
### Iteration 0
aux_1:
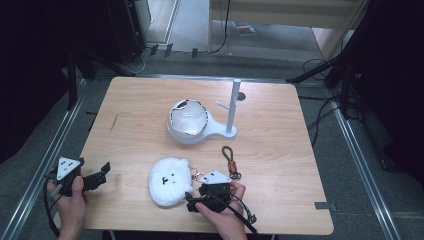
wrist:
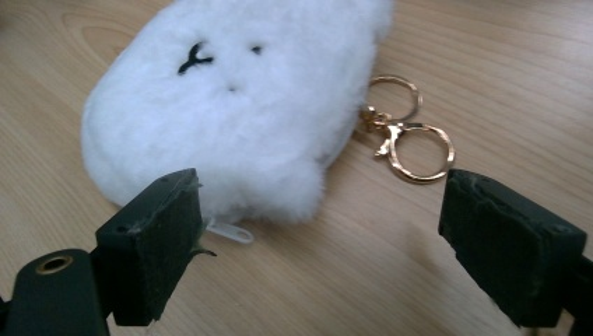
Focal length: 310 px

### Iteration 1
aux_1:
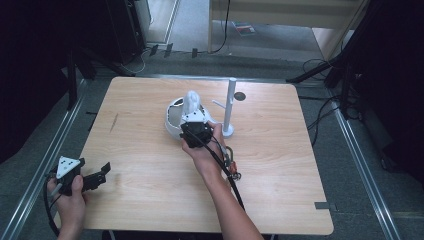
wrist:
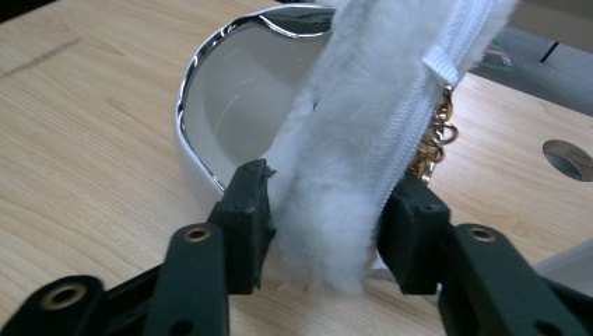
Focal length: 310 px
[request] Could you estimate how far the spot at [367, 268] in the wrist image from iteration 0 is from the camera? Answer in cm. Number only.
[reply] 11.7
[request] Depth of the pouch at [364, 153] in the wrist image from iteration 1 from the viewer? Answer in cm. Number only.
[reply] 7.9
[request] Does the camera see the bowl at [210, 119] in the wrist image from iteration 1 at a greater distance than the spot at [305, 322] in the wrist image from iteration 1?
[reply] no
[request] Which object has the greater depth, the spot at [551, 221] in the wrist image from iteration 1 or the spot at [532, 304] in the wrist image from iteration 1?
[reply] spot at [551, 221] in the wrist image from iteration 1
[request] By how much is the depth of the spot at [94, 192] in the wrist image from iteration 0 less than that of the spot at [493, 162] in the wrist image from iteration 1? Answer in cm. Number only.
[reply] 11.7
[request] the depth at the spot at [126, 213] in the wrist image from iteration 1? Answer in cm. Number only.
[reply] 20.0
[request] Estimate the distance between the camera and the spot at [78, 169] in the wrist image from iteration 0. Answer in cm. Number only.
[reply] 15.7
